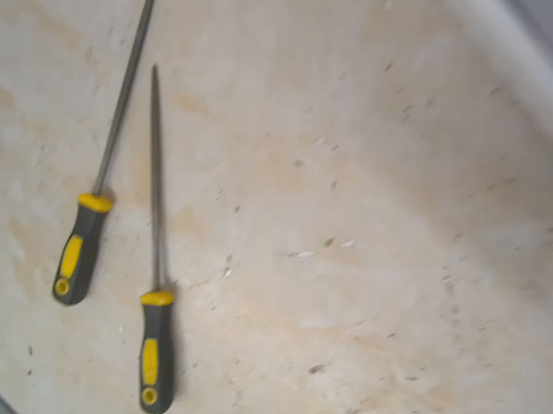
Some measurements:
### Say the depth of the point at (510, 281). A rough figure will do. Reply in plain English.
Its depth is about 187 mm.

### distance camera the point at (421, 293)
A rough figure will do. Reply in plain English.
About 199 mm.

### Could you estimate how far the point at (326, 395) is from the camera? A rough figure will do. Reply in plain English.
Around 216 mm.

### What is the direct line distance between the point at (171, 201) and the point at (134, 4)? A rough figure will do. Reply in plain English.
Roughly 101 mm.

### Depth check: which is nearer the camera, the point at (363, 191) or the point at (62, 306)? Reply in plain English.
The point at (363, 191) is the nearer one.

### distance from the point at (62, 306) to the point at (510, 281)? A rough figure will do. Reply in plain English.
Roughly 244 mm in a straight line.

### In this picture, how far from the camera is the point at (171, 201)? A rough figure will do. Reply in plain English.
Roughly 234 mm from the viewpoint.

### Camera distance of the point at (134, 4)? A rough figure will do. Reply in plain English.
Close to 232 mm.

